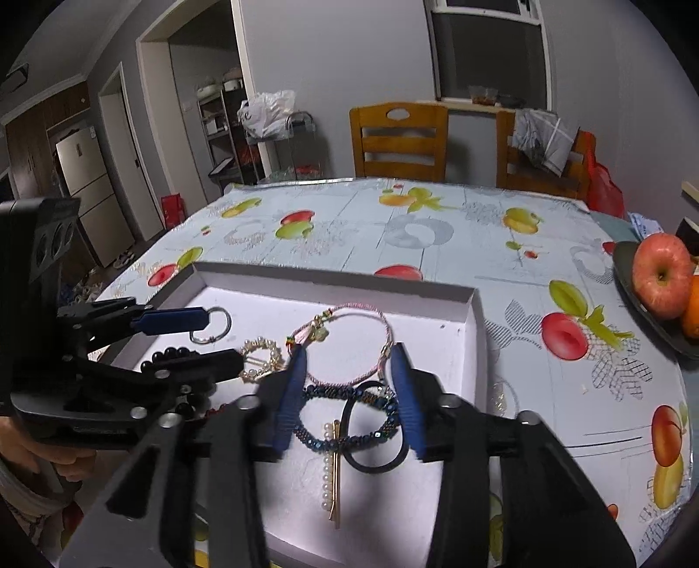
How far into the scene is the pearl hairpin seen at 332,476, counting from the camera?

4.9 in

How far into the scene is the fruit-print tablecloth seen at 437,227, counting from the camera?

12.9 in

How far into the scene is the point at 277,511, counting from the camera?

4.3 in

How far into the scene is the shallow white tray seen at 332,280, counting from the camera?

8.6 in

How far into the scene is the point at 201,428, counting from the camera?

2.5 in

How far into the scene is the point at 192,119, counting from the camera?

70.6 in

